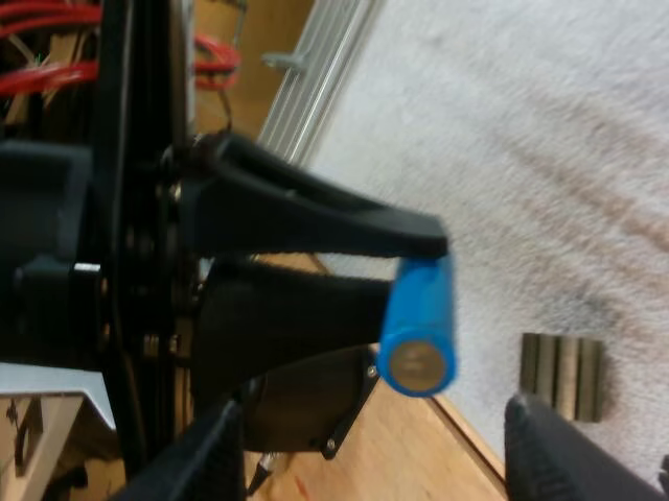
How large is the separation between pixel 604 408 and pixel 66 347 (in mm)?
263

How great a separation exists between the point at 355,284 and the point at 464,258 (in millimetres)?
230

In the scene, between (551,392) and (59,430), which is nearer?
(551,392)

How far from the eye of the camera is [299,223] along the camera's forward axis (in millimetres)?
168

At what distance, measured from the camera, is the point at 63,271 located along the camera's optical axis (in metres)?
0.150

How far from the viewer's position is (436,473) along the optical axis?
0.401 meters

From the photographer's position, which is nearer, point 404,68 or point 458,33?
point 458,33

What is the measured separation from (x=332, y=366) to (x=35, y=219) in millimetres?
315

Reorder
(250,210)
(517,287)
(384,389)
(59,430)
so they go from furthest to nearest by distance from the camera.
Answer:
1. (59,430)
2. (384,389)
3. (517,287)
4. (250,210)

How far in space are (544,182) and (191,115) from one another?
0.257 meters

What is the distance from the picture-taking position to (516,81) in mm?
406

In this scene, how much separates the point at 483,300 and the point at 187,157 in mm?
265

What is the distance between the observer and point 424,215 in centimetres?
19.4

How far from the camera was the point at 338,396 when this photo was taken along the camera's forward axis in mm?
455

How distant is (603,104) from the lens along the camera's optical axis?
1.160ft

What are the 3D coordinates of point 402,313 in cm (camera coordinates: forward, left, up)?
(15.0, -1.4, -1.2)

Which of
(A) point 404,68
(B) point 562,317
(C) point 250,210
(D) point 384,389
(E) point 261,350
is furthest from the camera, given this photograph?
(A) point 404,68

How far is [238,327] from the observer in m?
0.182

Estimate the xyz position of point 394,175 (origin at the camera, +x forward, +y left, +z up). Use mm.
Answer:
(484, -39, 65)

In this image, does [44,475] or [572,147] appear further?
[44,475]

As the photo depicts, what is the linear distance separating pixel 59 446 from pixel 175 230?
1041 millimetres

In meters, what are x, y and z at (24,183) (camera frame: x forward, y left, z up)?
(0.157, 0.078, 0.019)

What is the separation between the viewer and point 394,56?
51.0 centimetres
